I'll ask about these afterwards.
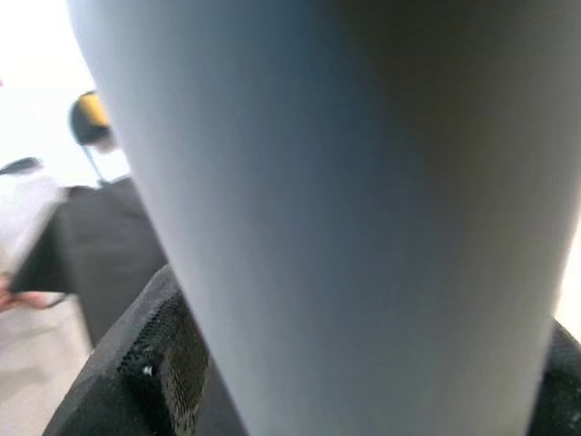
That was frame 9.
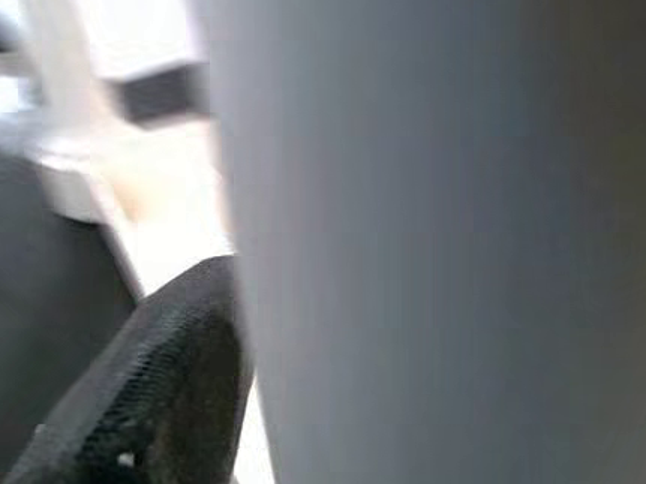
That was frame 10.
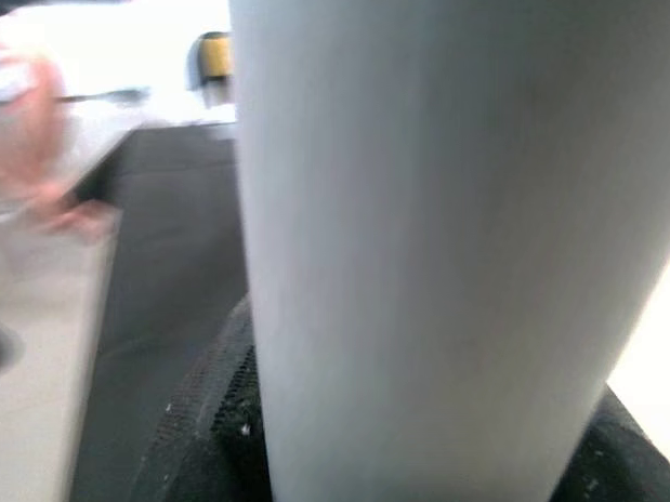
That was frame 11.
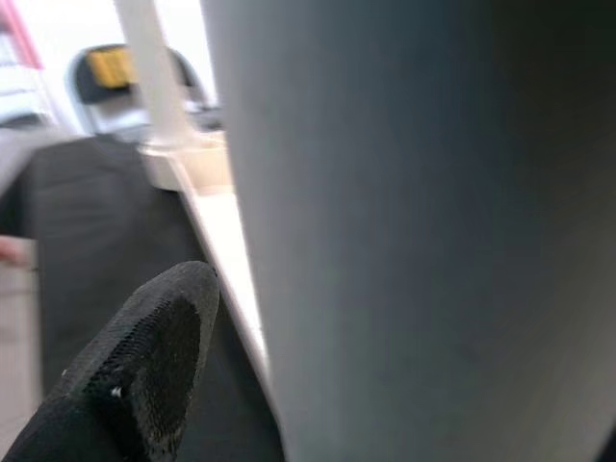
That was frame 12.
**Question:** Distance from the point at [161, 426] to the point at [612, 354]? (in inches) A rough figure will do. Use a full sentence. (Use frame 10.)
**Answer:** Measured point to point, the point at [612, 354] and the point at [161, 426] are 2 in apart.

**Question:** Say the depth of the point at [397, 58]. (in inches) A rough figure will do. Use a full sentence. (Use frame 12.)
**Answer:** The point at [397, 58] has a depth from the camera of 2 in.

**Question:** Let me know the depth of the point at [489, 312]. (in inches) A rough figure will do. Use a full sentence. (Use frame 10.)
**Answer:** The distance between the camera and the point at [489, 312] comes out to 2 in.

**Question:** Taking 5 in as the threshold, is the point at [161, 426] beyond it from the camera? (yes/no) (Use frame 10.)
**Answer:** no

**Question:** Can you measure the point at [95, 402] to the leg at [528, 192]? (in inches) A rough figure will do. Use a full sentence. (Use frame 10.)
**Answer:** The point at [95, 402] and the leg at [528, 192] are 2 in apart.

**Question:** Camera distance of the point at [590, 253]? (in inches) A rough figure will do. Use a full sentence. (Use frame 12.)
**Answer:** Looking through the camera, the point at [590, 253] is about 2 in away.

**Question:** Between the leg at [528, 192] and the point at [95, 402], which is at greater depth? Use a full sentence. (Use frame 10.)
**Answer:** Of the leg at [528, 192] and the point at [95, 402], the more remote from the camera is the point at [95, 402].

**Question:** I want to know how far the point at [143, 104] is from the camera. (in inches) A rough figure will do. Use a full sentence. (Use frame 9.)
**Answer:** The point at [143, 104] lies at roughly 2 in from the camera.

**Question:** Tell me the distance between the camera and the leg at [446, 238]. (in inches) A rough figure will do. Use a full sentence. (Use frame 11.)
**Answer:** Relative to the camera, the leg at [446, 238] sits at a depth of 2 in.

